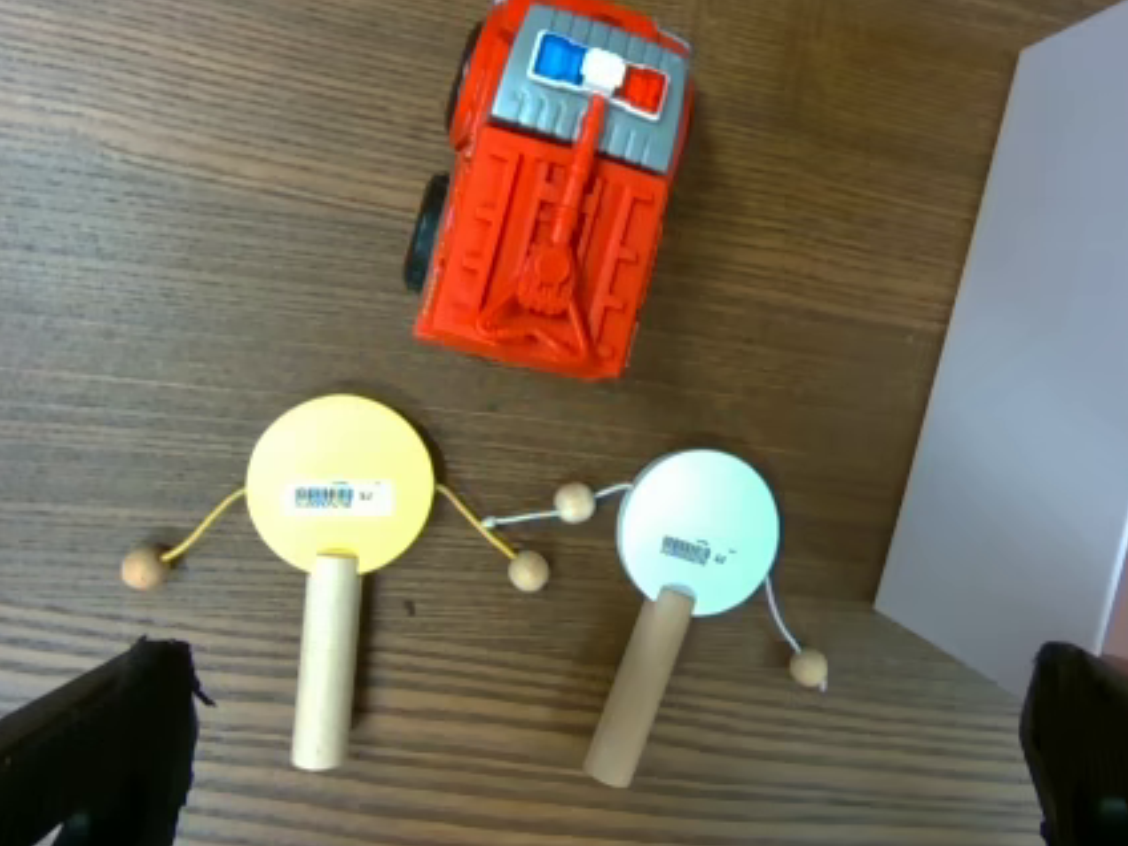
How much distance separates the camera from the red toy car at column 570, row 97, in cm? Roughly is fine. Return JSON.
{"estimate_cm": 19}
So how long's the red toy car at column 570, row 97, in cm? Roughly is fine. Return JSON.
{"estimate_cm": 9}
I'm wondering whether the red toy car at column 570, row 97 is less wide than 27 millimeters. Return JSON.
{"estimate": false}
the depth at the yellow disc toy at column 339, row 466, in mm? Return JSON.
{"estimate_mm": 237}
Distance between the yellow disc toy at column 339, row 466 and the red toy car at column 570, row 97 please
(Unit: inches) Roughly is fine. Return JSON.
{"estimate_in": 5}
